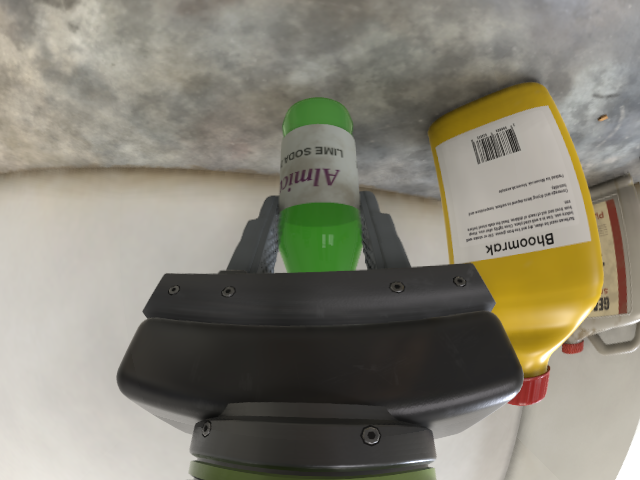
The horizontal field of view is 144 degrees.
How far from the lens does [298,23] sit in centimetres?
10.3

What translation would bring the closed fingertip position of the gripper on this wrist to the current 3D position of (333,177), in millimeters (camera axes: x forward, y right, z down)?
(-31, 7, -11)

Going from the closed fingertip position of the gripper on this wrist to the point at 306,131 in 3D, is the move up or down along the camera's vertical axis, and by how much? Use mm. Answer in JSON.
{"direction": "up", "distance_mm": 41}

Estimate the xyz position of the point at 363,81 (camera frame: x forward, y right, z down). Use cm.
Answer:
(15.0, 3.0, -10.8)

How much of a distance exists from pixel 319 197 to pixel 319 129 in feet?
0.139

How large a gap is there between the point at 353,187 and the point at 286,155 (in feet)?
0.142

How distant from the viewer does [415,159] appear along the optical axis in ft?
0.842

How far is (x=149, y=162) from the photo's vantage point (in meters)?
0.232

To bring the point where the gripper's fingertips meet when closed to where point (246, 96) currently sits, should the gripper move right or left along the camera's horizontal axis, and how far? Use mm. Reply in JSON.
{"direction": "left", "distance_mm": 53}

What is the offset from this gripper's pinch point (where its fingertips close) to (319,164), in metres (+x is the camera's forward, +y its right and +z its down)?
(-0.031, 0.000, -0.019)

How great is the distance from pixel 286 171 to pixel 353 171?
0.038m

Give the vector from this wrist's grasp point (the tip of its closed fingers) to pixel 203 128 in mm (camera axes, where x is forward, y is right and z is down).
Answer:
(29, -101, -75)

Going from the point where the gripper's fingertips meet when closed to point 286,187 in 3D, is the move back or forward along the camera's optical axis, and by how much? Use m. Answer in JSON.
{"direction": "back", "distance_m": 0.025}

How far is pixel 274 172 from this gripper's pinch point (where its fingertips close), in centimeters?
14.6

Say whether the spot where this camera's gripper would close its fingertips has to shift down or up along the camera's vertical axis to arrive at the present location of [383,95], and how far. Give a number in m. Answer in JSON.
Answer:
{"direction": "up", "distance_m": 0.085}

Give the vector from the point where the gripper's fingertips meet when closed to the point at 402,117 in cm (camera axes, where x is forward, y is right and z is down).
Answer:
(2.5, 6.8, -8.0)

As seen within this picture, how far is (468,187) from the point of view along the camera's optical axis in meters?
0.156

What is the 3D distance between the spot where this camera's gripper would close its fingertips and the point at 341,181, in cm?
3.3

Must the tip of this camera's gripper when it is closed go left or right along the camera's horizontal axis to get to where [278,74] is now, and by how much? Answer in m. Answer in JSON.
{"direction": "left", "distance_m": 0.027}

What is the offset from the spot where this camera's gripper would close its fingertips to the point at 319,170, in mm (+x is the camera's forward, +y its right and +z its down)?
(-32, 0, -15)
